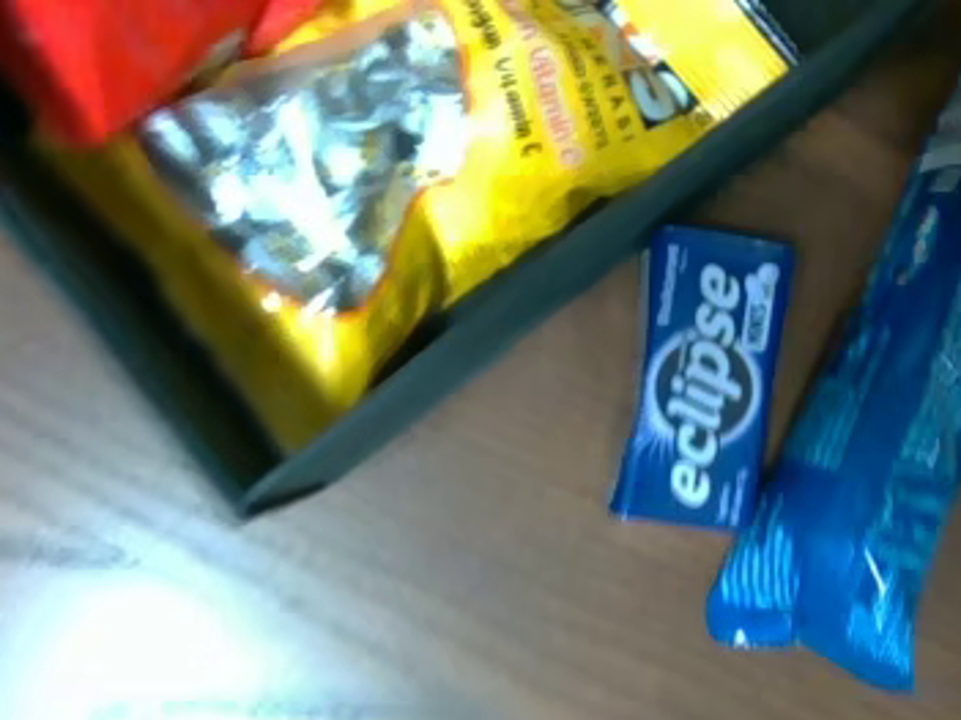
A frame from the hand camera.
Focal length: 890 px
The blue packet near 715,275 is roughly 3 cm across.
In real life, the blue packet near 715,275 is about 8 cm long.
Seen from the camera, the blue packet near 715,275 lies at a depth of 23 cm.
